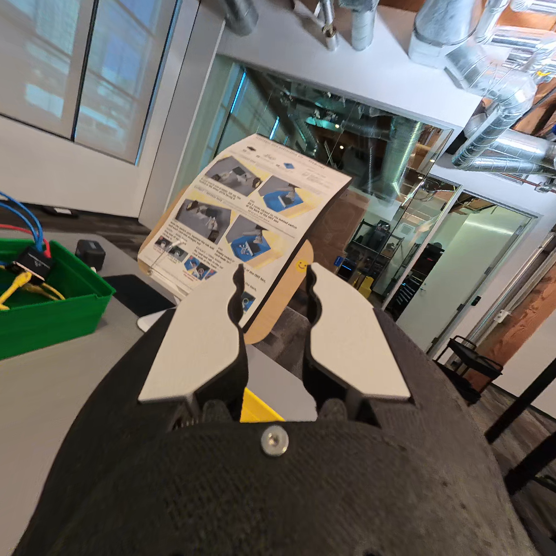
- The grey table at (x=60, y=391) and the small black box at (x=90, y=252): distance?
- Approx. 15.1 in.
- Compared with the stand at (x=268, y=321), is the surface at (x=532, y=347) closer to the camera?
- No.
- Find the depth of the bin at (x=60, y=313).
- Approx. 14.5 in.
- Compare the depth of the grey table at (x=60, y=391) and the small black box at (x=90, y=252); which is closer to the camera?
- The grey table.
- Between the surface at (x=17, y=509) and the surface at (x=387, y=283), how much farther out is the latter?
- Approx. 149.9 in.
